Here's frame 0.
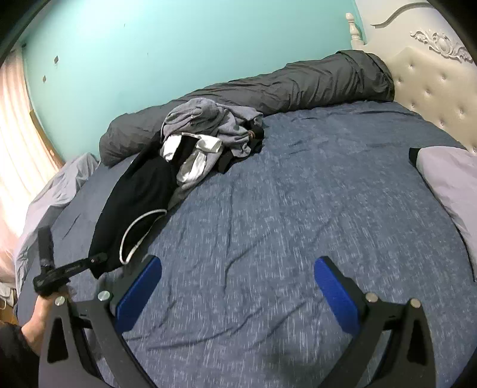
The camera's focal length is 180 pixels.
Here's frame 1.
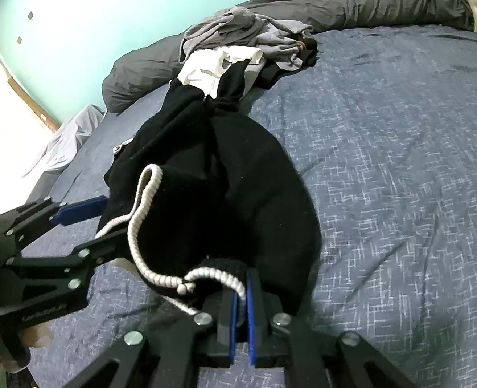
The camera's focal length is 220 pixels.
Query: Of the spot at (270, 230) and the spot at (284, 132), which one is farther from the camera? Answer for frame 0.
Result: spot at (284, 132)
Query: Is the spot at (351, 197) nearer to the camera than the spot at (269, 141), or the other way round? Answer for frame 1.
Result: spot at (351, 197)
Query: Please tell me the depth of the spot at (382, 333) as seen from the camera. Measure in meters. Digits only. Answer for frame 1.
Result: 0.120
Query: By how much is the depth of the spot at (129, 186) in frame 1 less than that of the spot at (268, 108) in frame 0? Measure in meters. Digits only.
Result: 0.571
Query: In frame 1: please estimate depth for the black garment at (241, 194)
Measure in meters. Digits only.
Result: 0.203
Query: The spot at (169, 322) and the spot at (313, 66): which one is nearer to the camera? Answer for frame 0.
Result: spot at (169, 322)
